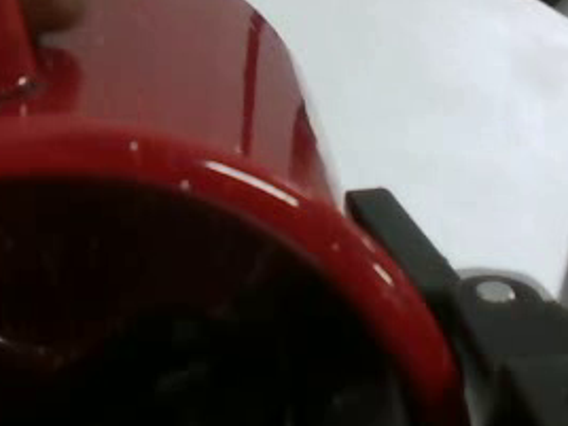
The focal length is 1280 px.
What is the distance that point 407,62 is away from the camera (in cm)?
60.2

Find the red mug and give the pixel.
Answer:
(160, 96)

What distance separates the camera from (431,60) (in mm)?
609

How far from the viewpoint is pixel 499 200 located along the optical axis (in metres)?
0.586

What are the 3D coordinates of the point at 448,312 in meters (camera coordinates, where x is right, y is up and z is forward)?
(0.019, -0.011, 0.153)

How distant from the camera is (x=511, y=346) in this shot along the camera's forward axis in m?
0.142

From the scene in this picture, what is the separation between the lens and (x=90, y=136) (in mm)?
125

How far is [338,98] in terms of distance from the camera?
57.4cm

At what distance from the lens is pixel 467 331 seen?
146mm

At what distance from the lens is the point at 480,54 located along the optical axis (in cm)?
62.5

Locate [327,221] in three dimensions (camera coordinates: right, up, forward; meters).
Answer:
(0.004, -0.001, 0.133)

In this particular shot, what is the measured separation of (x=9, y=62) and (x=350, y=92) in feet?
1.487
